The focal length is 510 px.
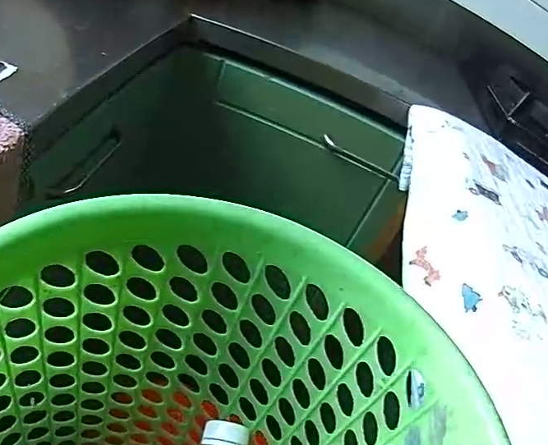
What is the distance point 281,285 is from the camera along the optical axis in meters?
0.264

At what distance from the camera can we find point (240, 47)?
61.5 centimetres

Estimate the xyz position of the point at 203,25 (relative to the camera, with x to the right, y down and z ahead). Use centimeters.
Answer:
(-8.0, -25.2, 60.4)

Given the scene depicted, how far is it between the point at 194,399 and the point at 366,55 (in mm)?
581

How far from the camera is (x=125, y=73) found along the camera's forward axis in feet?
1.468

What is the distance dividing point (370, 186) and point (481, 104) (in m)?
0.306

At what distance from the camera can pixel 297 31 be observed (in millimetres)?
687

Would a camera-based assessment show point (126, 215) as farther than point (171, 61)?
No

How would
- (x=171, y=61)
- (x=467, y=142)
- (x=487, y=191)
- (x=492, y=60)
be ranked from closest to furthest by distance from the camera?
(x=487, y=191)
(x=467, y=142)
(x=171, y=61)
(x=492, y=60)

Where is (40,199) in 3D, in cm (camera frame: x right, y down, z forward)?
(-18.5, -2.5, 37.9)

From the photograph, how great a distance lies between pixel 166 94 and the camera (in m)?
0.634

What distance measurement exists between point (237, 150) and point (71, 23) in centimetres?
29.4

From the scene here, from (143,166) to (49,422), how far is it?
0.440 metres

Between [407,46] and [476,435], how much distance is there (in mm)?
842

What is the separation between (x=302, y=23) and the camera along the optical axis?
736 mm

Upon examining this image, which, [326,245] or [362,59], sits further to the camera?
[362,59]

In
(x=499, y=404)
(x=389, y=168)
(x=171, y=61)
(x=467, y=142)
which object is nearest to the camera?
(x=499, y=404)

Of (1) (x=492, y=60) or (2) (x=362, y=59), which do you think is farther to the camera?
(1) (x=492, y=60)

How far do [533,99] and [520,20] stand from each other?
312 mm

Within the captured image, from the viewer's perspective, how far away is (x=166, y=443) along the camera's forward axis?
13.21 inches

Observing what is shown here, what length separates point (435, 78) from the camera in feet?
2.639

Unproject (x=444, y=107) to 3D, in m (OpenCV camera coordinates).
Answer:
(0.242, -0.172, 0.685)

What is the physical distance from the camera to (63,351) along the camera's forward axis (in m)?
0.240
